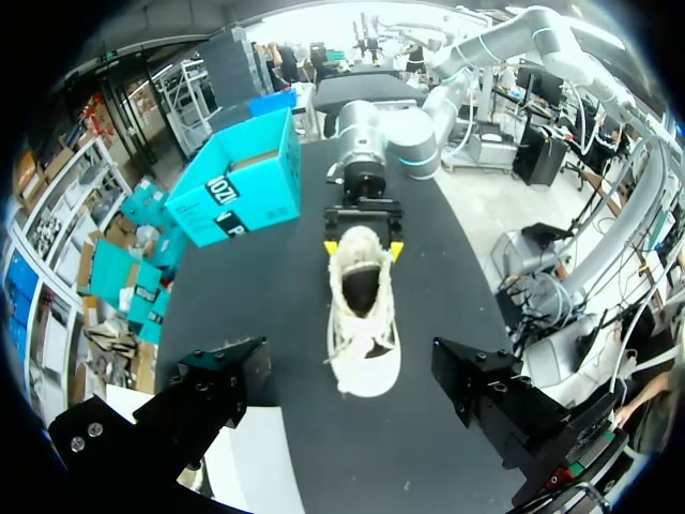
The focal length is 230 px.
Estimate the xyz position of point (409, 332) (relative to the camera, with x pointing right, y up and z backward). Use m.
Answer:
(0.092, -0.104, -0.326)

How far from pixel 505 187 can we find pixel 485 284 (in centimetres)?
182.7

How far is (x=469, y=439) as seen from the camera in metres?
0.22

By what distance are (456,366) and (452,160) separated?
2.10 m

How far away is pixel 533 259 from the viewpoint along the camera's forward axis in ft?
2.70

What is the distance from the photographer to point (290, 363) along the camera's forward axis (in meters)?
0.32

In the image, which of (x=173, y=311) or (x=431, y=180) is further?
(x=431, y=180)

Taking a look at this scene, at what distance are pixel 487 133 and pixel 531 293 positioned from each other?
146.2 centimetres

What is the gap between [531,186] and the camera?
158.8 centimetres

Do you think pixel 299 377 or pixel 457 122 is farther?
pixel 457 122

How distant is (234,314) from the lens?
1.222 ft

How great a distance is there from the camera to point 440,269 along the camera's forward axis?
382 millimetres

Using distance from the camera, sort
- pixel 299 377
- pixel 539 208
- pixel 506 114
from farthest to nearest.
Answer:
pixel 506 114, pixel 539 208, pixel 299 377

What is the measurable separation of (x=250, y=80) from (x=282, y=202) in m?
1.51

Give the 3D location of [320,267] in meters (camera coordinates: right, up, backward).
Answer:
(-0.051, -0.006, -0.411)

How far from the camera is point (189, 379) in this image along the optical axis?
55 mm

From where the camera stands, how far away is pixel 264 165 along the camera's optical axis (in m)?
0.37

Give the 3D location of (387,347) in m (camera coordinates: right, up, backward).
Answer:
(0.048, -0.102, -0.260)

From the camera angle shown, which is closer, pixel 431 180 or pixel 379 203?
pixel 379 203

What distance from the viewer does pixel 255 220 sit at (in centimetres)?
46.5

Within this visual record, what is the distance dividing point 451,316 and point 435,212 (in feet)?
0.78

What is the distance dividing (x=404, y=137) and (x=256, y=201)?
333 millimetres

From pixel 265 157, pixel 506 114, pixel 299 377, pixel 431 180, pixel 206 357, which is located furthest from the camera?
pixel 506 114
